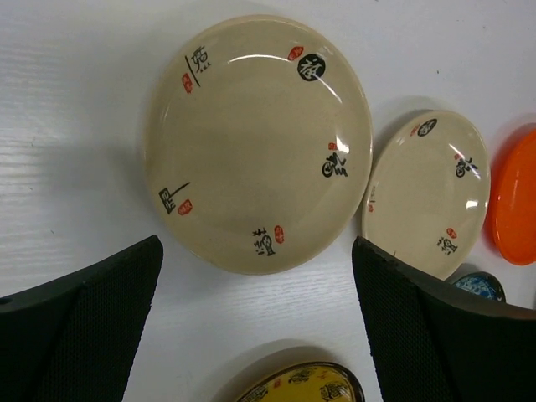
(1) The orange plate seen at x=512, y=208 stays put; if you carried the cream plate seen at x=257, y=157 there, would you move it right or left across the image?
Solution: right
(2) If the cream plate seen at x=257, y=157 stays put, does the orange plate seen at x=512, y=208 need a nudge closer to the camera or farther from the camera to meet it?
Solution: closer
